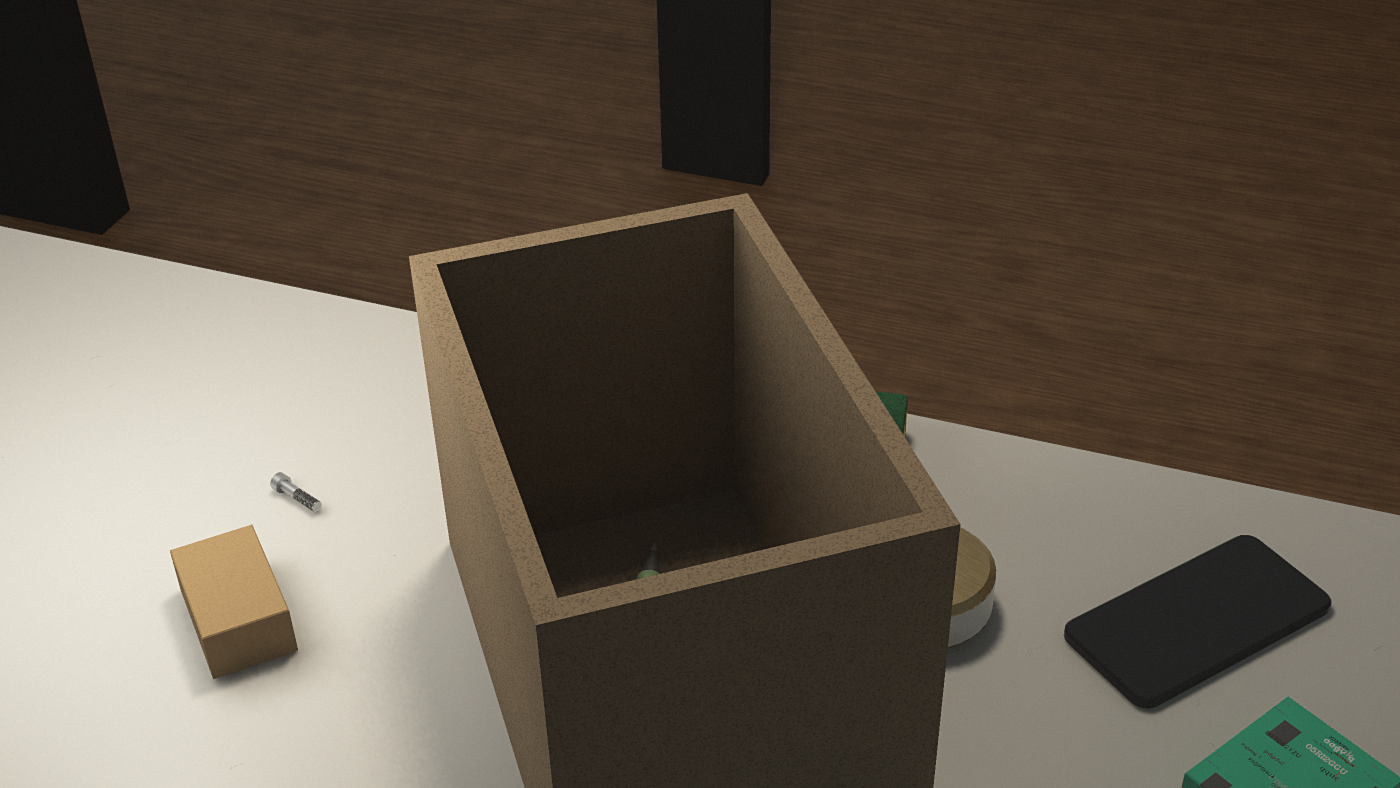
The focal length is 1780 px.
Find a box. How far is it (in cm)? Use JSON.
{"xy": [234, 601], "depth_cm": 104.2}
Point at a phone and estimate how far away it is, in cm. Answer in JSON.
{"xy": [1196, 620], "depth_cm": 105.5}
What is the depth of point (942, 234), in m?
2.90
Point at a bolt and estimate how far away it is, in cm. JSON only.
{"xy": [294, 491], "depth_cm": 115.6}
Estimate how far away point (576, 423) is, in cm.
108.5
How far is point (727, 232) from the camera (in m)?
1.03
